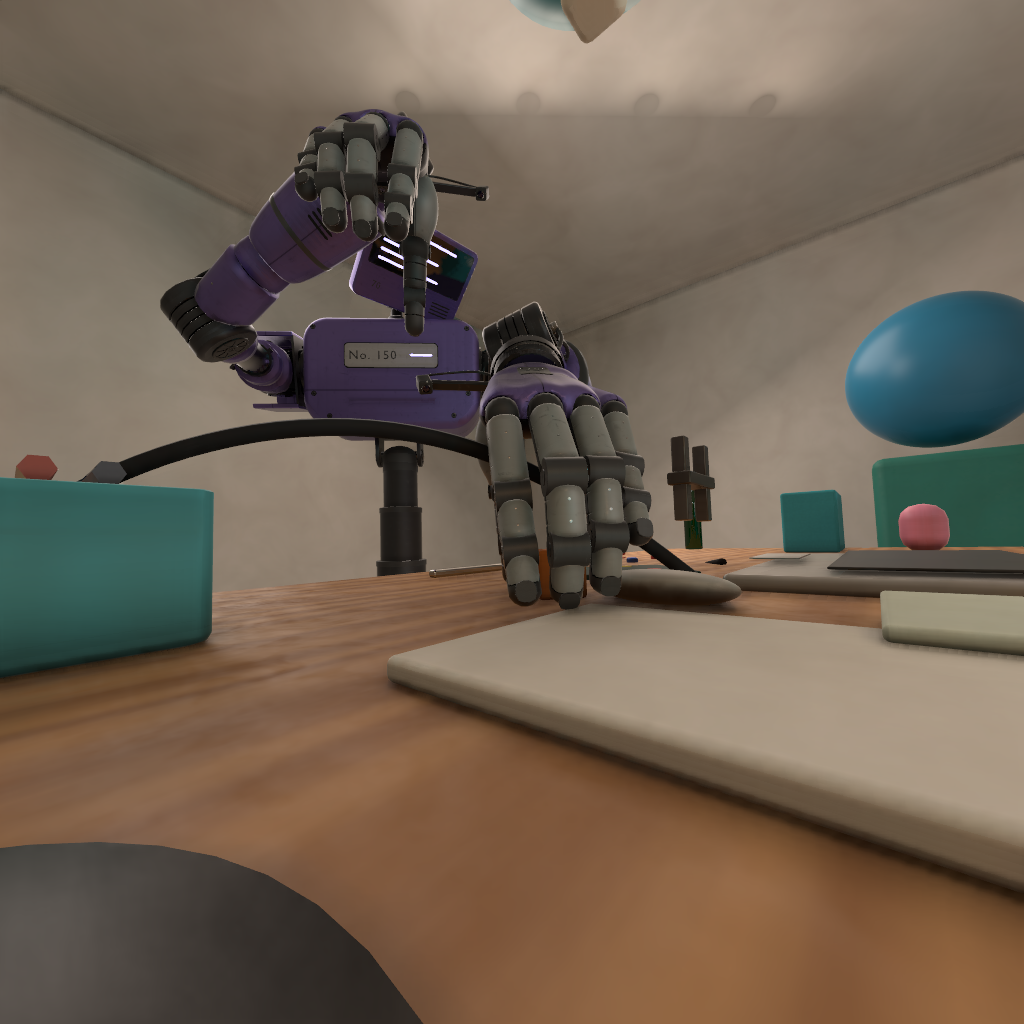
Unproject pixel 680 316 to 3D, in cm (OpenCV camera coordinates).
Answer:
(148.9, -172.8, 379.0)

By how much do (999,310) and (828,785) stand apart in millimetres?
2887

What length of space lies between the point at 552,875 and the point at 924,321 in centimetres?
288.2

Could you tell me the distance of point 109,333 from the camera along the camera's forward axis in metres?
2.249

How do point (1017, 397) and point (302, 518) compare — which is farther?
point (302, 518)

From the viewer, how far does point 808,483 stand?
10.328 ft

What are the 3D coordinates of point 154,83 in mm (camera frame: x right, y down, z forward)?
(-1671, -2003, 2004)

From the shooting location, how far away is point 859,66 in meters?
2.016

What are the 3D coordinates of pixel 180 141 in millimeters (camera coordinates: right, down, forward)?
(-1773, -1982, 2294)

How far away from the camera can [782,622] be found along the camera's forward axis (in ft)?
0.776

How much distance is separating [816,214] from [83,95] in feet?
13.917

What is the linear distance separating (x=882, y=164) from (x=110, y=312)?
4457 millimetres

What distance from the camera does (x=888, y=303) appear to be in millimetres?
2888

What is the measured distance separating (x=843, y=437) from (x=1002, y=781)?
12.273ft

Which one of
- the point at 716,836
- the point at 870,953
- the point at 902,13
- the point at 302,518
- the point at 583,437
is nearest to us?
the point at 870,953

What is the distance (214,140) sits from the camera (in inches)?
90.31

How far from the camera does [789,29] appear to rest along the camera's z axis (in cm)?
185.9

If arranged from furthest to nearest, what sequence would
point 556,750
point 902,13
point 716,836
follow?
point 902,13
point 556,750
point 716,836

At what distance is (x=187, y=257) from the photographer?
2532mm

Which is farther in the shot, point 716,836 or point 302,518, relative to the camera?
point 302,518

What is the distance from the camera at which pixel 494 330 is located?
1.829ft

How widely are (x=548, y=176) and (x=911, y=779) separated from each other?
3248 mm

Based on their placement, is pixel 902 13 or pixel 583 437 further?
pixel 902 13
